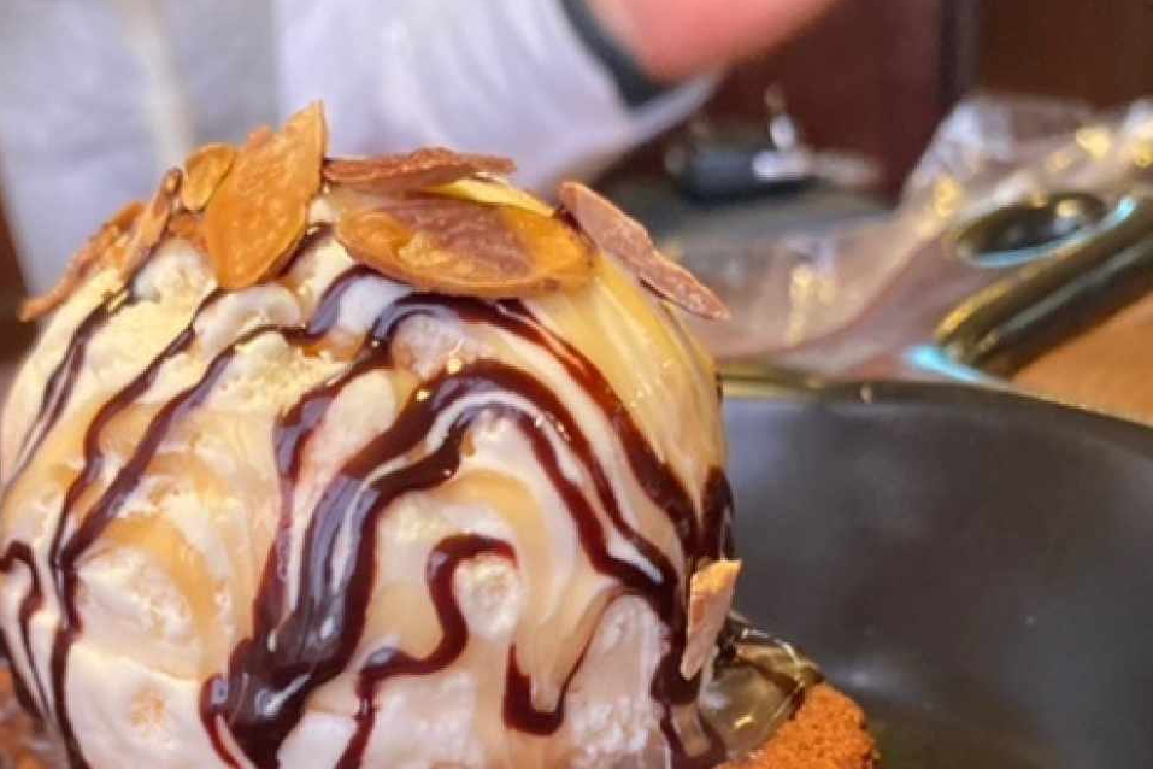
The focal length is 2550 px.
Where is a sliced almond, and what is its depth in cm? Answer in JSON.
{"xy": [465, 247], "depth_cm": 21.3}
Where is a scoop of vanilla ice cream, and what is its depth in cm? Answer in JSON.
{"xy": [233, 544], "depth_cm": 21.1}
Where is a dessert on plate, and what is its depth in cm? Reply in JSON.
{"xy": [410, 737], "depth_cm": 21.4}
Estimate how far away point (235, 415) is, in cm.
21.1
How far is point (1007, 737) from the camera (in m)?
0.259
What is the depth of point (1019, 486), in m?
0.262
